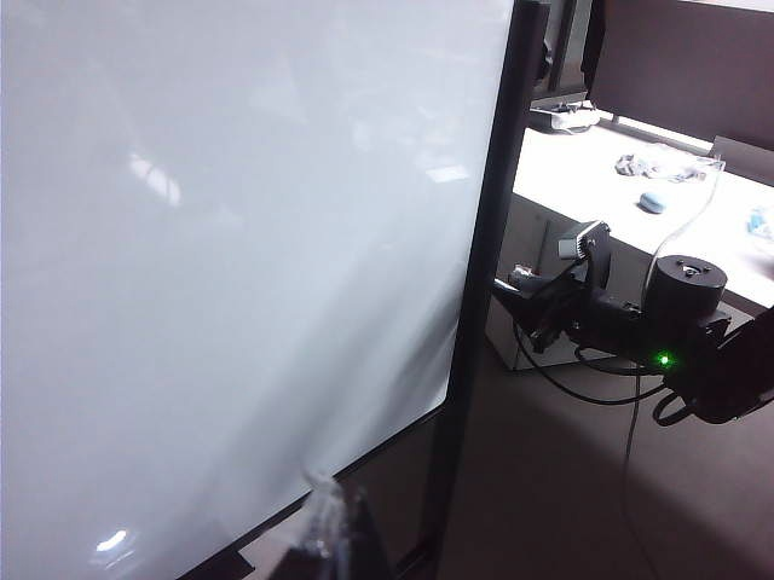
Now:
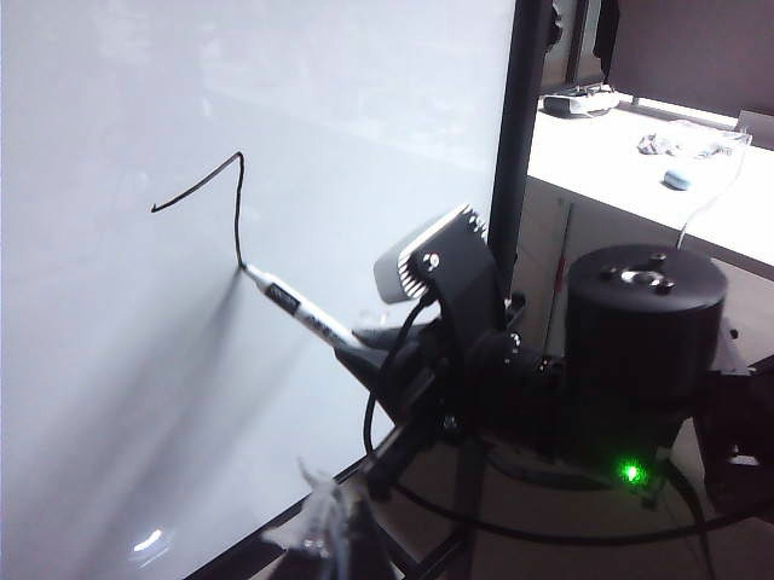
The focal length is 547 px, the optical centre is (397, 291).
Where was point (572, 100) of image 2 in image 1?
[554, 116]
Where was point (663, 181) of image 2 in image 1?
[638, 203]
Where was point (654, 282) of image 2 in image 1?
moved
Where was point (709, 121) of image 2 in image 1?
[684, 144]
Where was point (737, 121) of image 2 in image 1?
[711, 146]
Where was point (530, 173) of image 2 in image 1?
[514, 189]
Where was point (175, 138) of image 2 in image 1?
[162, 163]
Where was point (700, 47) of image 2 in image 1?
[681, 72]
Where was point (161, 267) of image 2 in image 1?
[141, 289]
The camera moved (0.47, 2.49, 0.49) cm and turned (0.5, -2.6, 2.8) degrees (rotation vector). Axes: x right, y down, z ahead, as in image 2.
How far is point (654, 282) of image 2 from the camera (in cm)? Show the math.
Same point in image 1: it moved, so can't triangulate
Depth by eye ≈ 21.9 cm
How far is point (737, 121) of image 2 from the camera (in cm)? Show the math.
Same point in image 1: (711, 146)
Lens distortion: small
Corrected for the turn = (711, 146) rotated by (-0.5, 2.6, -2.8) degrees = (736, 131)
Disparity in y = 131 − 121 = 10 px
Pixels from centre = 131 − 291 = -160 px
Depth = (focal length × move down − pixels from centre × move ahead) ÷ disparity = (547 × 2.49 − (-160) × 0.49) ÷ 10 = (1362.03 − (-78.4)) ÷ 10 = 1440.43 ÷ 10 = 144.0 cm
